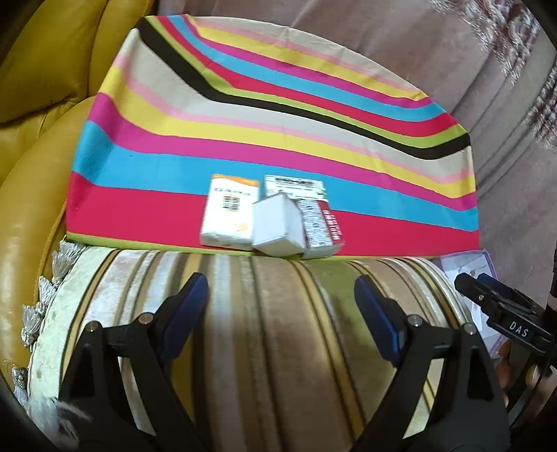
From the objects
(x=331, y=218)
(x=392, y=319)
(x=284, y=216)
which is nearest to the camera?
(x=392, y=319)

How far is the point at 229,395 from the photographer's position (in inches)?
3.11

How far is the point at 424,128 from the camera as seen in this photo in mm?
535

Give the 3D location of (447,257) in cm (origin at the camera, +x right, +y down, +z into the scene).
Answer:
(30.0, 7.1, 29.9)

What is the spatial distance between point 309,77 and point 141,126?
47.5 centimetres

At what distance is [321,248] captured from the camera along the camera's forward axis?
0.21 meters

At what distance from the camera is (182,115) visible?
29.8 centimetres

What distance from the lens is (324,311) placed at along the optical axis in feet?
0.45

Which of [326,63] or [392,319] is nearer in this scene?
[392,319]

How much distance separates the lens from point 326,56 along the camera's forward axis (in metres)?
0.50

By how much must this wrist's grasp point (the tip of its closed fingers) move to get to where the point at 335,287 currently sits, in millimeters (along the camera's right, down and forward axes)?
(43, 20, 30)

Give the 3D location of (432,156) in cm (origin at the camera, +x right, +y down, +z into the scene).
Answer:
(45.1, -18.3, 50.7)

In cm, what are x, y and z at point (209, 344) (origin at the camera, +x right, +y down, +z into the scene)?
(-4.1, 7.1, 10.1)

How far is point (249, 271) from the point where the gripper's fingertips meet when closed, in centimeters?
3.6

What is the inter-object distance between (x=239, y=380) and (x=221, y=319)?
0.131ft

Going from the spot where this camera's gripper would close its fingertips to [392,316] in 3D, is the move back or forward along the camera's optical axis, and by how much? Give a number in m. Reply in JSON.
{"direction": "back", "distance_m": 0.055}

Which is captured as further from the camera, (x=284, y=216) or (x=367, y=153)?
(x=367, y=153)

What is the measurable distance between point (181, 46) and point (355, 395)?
1.769 feet

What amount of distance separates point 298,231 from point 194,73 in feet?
1.17

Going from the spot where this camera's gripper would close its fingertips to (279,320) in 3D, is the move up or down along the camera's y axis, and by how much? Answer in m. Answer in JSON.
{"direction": "down", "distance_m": 0.029}

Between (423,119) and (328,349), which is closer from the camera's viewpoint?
(328,349)

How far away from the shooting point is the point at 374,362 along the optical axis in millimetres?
105

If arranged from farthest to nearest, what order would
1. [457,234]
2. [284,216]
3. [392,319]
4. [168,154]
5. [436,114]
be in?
[436,114], [457,234], [168,154], [284,216], [392,319]

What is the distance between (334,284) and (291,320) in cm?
5.3

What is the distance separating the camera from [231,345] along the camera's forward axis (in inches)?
4.09

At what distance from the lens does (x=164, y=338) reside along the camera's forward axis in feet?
0.21

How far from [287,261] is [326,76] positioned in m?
0.59
